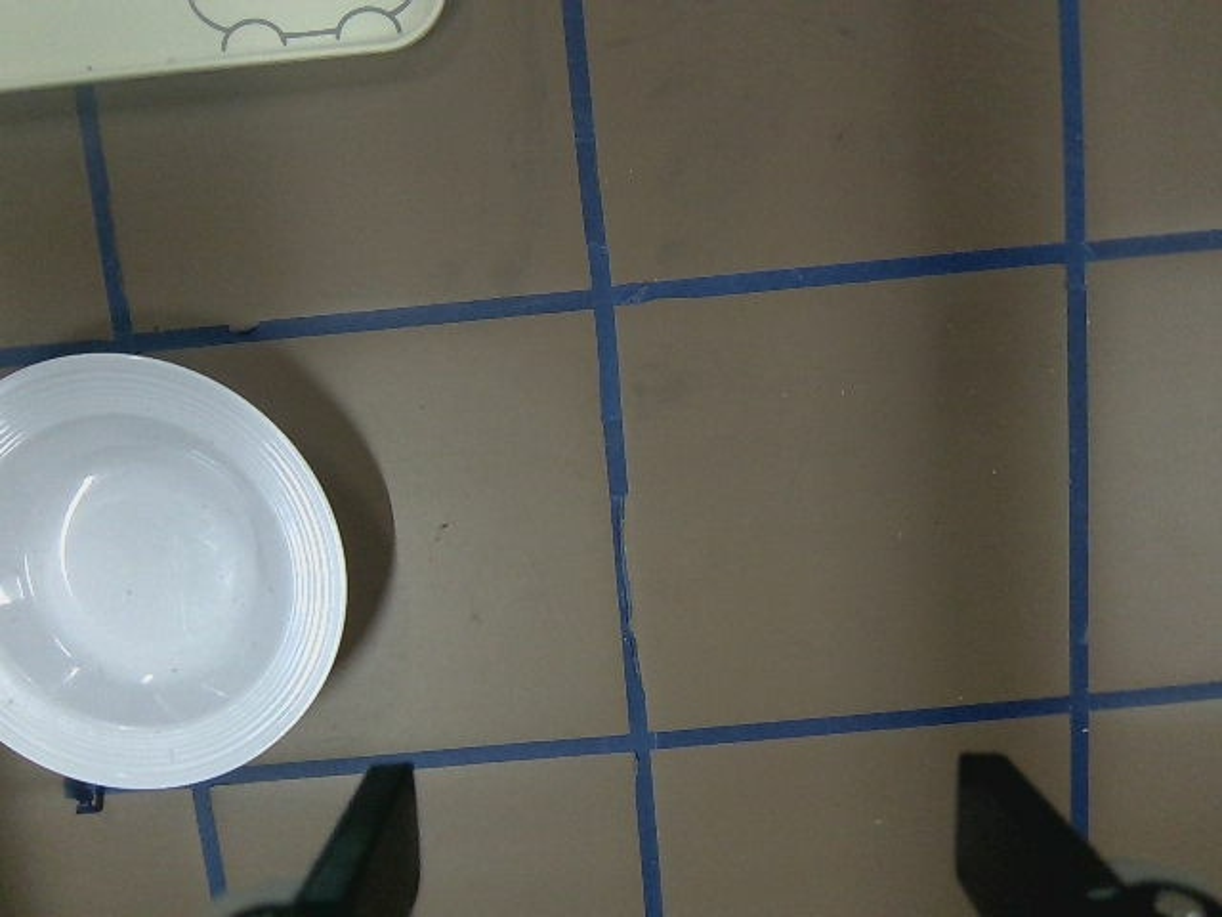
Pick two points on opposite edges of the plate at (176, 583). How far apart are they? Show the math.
Real span ≈ 21.8 cm
Edges: (172, 365), (172, 786)
Apparent span = 786 - 365 = 421 px
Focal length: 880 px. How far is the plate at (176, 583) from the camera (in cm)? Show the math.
Distance = focal length * real span / apparent span = 880 * 21.8 / 421 = 45.6 cm
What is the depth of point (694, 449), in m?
0.460
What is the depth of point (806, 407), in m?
0.456
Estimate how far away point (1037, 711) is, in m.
0.481
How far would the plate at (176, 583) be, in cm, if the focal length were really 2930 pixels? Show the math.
Distance = focal length * real span / apparent span = 2930 * 21.8 / 421 = 151.7 cm
